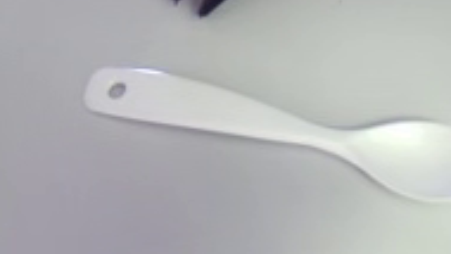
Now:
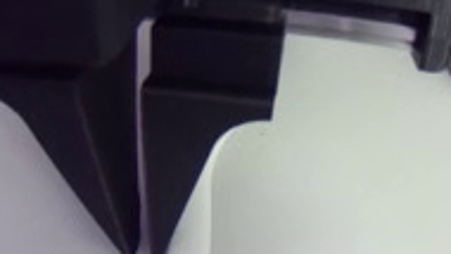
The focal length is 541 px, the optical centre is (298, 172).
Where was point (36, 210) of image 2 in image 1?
[153, 202]
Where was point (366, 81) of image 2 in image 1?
out of view
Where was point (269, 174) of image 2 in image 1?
[429, 230]
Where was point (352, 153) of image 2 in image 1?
out of view
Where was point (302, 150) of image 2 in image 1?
out of view
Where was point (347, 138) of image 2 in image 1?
out of view
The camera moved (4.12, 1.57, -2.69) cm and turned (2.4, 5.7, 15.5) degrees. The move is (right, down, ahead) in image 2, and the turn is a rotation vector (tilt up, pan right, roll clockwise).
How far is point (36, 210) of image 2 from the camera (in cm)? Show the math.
Match in image 1: (153, 202)
Lens distortion: too large to triangulate
Depth by eye ≈ 18.2 cm
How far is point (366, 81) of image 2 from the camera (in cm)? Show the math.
Match in image 1: out of view, so can't triangulate
Depth by eye ≈ 22.7 cm
